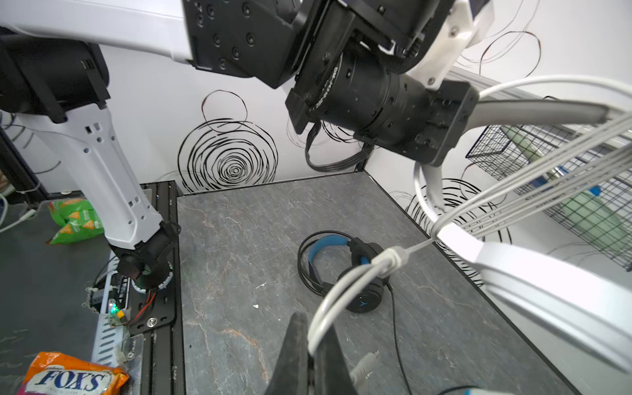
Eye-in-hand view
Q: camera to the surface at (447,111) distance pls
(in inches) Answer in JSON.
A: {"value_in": 7.2}
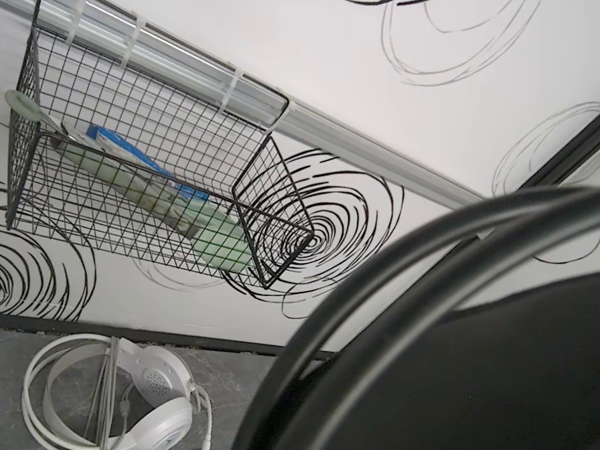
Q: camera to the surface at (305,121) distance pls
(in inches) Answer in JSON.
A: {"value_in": 22.0}
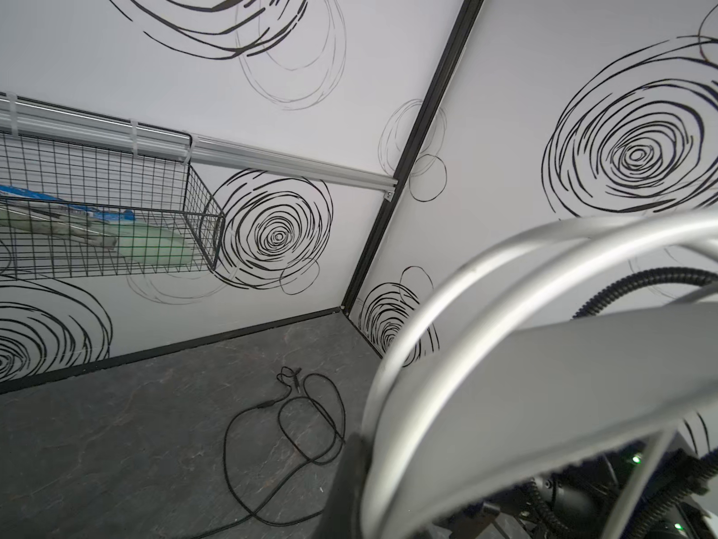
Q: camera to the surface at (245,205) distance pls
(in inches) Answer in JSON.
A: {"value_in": 25.1}
